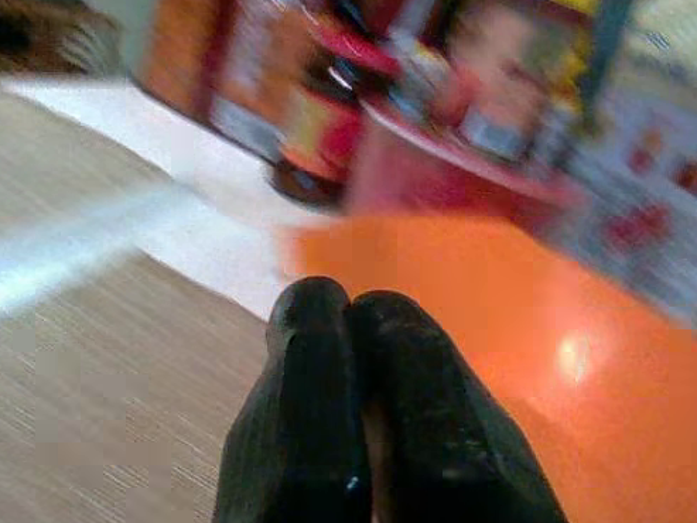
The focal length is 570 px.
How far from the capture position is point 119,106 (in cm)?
43.6

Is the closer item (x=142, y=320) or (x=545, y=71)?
(x=142, y=320)

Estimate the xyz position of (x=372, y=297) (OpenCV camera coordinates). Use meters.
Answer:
(0.004, 0.006, 0.094)

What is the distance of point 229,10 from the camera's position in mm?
425

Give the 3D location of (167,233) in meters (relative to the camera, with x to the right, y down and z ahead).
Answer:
(-0.091, -0.014, 0.280)

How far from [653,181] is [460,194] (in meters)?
0.114

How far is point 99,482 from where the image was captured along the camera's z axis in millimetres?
141

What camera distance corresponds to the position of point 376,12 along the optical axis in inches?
15.42

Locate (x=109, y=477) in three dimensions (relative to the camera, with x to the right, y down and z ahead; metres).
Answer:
(-0.063, 0.056, 0.143)

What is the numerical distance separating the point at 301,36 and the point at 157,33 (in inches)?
5.54

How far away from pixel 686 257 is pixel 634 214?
4.0 centimetres

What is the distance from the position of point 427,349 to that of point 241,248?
0.235 metres

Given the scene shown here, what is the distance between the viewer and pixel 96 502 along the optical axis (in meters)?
0.136

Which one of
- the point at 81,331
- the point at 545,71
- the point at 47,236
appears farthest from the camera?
the point at 545,71

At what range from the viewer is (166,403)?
0.175 metres

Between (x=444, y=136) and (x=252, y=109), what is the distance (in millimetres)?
189

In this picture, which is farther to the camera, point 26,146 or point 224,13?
point 224,13

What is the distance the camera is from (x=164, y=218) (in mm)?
295

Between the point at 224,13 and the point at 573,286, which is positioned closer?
the point at 573,286

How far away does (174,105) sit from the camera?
47.4cm

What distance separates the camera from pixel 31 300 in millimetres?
195

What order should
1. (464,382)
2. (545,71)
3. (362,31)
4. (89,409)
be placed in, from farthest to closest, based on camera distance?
(362,31) → (545,71) → (89,409) → (464,382)

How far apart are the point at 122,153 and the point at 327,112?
5.16 inches
